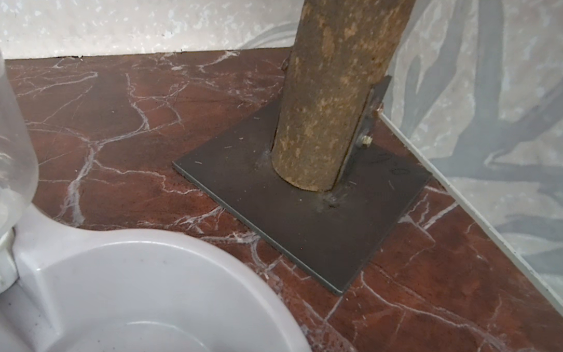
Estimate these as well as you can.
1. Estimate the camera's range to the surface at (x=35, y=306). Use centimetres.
13.4
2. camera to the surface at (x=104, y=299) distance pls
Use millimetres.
147
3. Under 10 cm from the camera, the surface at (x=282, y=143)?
Nope
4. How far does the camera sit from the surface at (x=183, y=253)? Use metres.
0.149
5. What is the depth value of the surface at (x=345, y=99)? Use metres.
0.217
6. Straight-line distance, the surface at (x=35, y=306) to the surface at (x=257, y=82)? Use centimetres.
28.6
